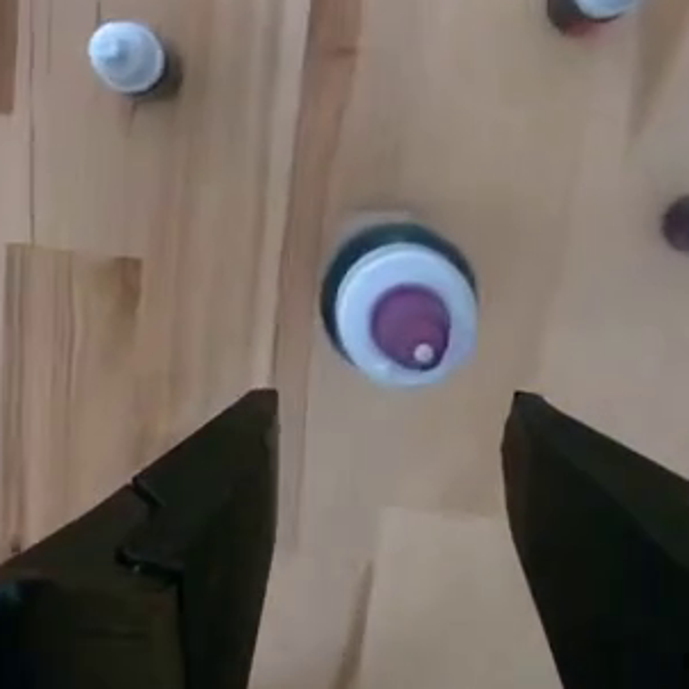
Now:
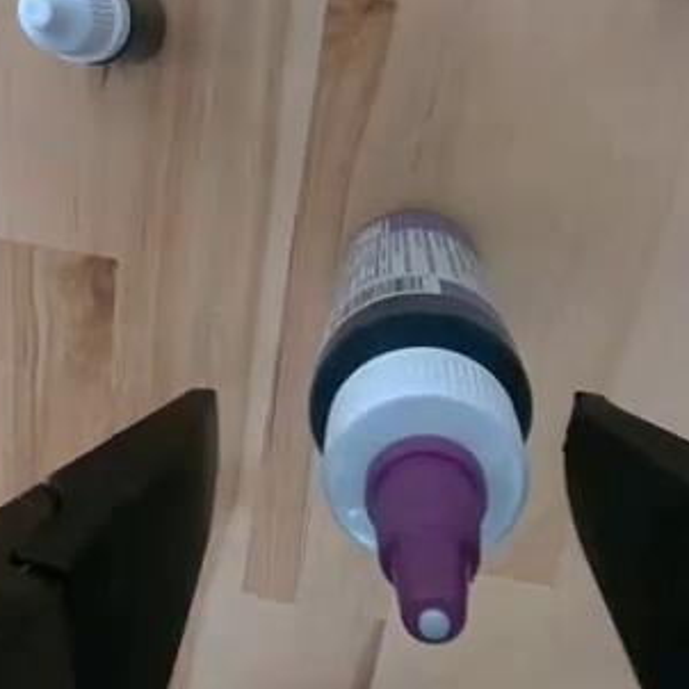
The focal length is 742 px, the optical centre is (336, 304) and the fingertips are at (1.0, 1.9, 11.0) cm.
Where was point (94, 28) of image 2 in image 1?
[144, 62]
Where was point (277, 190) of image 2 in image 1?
[270, 196]
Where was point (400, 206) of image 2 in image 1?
[369, 205]
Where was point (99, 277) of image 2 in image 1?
[127, 275]
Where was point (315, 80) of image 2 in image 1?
[298, 108]
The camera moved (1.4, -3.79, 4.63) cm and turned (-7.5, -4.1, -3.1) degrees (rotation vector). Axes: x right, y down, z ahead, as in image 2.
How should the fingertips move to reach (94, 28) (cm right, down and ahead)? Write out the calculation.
Same point in image 1: (144, 62)
Lens distortion: small
Without the rotation = (144, 62) rotated by (7.5, 4.1, 3.1) degrees = (207, -55)
Shift in x = 207 − 94 = 113 px
Pixels from centre = 207 − 336 = -129 px
Depth = (focal length × move right − pixels from centre × move ahead) ÷ shift = (742 × 1.4 − (-129) × 4.63) ÷ 113 = (1038.8 − (-597.27)) ÷ 113 = 1636.07 ÷ 113 = 14.5 cm
Right of the camera = (x − centre x) × depth ÷ focal length = (94 − 336) × 14.5 ÷ 742 = -4.7 cm
Down from the camera = (y − centre y) × depth ÷ focal length = (28 − 304) × 14.5 ÷ 742 = -5.4 cm
From the fingertips = (right, down, depth) − fingertips = (-4.7, -5.4, 14.5) − (1.0, 1.9, 11.0) = (-5.7, -7.3, 3.5) cm
Would the fingertips close on that exact spot? no
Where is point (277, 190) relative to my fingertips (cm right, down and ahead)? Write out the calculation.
Same point in image 1: (270, 196)
Lens distortion: small
Without the rotation = (270, 196) rotated by (7.5, 4.1, 3.1) degrees = (331, 93)
Shift in y = 93 − 190 = -97 px
Pixels from centre = 93 − 304 = -211 px
Depth = (focal length × move down − pixels from centre × move ahead) ÷ shift = (742 × (-3.79) − (-211) × 4.63) ÷ (-97) = (-2812.18 − (-976.93)) ÷ (-97) = -1835.25 ÷ (-97) = 18.9 cm
Right of the camera = (x − centre x) × depth ÷ focal length = (277 − 336) × 18.9 ÷ 742 = -1.5 cm
Down from the camera = (y − centre y) × depth ÷ focal length = (190 − 304) × 18.9 ÷ 742 = -2.9 cm
From the fingertips = (right, down, depth) − fingertips = (-1.5, -2.9, 18.9) − (1.0, 1.9, 11.0) = (-2.5, -4.8, 7.9) cm
Would the fingertips close on that exact spot? no
